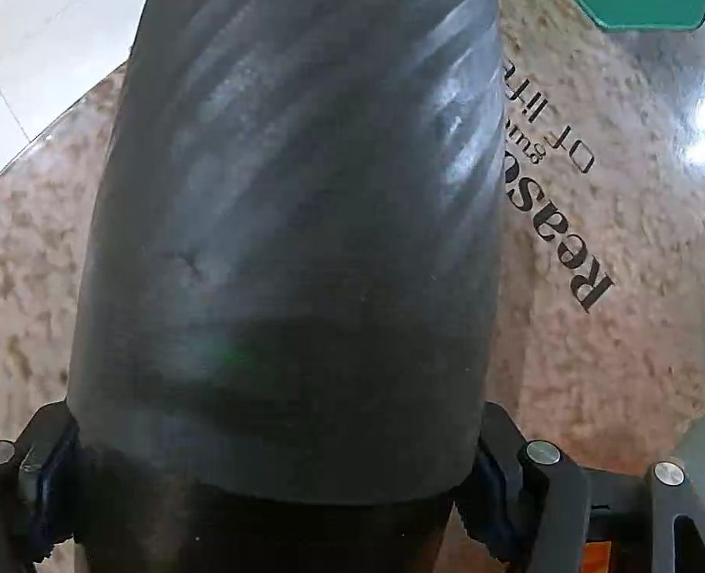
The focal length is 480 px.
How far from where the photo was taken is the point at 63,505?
0.229 ft

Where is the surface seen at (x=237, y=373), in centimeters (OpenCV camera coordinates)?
(-1.4, 1.1, 5.8)

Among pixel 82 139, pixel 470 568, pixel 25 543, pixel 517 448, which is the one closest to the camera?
pixel 25 543

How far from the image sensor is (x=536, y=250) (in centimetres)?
15.6

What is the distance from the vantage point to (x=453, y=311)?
0.222 ft

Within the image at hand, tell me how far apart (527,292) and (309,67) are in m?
0.122

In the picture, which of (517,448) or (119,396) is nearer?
(119,396)

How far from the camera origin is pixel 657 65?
18.6cm

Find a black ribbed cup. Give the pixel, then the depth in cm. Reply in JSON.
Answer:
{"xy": [295, 200], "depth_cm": 5.7}

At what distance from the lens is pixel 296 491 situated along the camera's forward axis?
0.060 metres

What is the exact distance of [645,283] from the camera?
169 millimetres

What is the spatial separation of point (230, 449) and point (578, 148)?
0.167m

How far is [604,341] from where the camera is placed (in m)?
0.161

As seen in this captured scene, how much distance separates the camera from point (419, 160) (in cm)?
6.3

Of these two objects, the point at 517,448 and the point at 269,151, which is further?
the point at 517,448

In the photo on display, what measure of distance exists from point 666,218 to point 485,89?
0.159 meters

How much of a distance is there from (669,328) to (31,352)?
0.238 meters

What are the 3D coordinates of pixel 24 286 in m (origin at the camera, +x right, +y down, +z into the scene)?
(-0.097, 0.002, 0.117)
